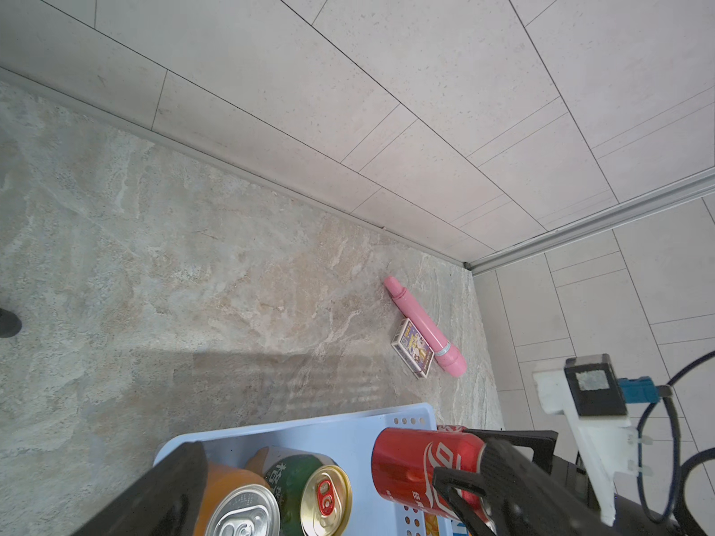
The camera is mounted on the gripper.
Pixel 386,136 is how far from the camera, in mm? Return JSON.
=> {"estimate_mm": 418}
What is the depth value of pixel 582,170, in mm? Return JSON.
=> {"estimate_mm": 524}
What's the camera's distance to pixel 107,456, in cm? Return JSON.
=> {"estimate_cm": 23.3}
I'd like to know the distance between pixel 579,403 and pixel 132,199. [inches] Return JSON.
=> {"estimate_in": 17.1}
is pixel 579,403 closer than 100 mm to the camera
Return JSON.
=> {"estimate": false}
